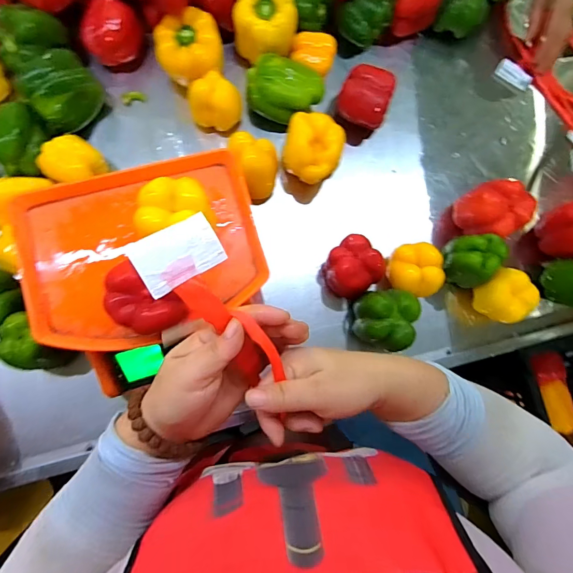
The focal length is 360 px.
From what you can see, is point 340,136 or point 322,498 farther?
point 340,136

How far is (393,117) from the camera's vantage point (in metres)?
0.65

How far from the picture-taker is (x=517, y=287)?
549 millimetres

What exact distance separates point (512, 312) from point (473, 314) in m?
0.09

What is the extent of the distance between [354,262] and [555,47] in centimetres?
54.9

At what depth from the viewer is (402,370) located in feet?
0.99

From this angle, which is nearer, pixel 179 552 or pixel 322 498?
pixel 179 552

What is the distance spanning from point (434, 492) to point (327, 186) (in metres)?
0.52

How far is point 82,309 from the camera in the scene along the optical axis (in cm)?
44.2

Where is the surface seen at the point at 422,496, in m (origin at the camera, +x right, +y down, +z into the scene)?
(0.103, 0.158, 0.271)

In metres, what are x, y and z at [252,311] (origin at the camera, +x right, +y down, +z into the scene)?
(-0.026, 0.019, 0.277)

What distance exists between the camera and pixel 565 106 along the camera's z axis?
0.68 m

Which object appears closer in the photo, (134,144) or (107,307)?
(107,307)

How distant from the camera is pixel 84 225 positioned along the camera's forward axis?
17.96 inches

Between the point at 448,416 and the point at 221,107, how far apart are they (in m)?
0.53

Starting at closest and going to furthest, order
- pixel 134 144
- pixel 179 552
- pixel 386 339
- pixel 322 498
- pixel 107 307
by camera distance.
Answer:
pixel 179 552 < pixel 322 498 < pixel 107 307 < pixel 386 339 < pixel 134 144

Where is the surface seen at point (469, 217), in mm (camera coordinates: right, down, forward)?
(290, -110, 570)

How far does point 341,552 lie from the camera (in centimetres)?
23.4

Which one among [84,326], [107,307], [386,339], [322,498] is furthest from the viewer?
[386,339]

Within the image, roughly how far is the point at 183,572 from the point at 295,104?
58.2 cm

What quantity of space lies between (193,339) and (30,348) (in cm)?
31.4

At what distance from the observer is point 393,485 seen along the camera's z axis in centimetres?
27.6

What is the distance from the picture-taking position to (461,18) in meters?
0.65
